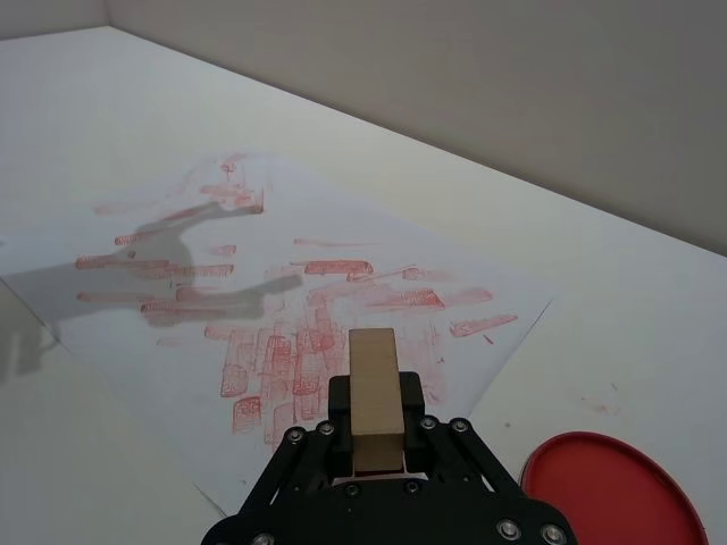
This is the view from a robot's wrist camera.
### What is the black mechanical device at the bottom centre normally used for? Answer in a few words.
Gripping and holding objects

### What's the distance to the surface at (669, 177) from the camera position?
About 32 cm.

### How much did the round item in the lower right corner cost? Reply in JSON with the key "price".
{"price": "can't tell from the photo"}

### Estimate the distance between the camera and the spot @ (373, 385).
About 15 cm.

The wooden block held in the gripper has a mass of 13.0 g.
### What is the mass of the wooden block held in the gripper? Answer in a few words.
13.0 g

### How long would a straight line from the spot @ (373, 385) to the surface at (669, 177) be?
About 30 cm.

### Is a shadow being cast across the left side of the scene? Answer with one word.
Yes

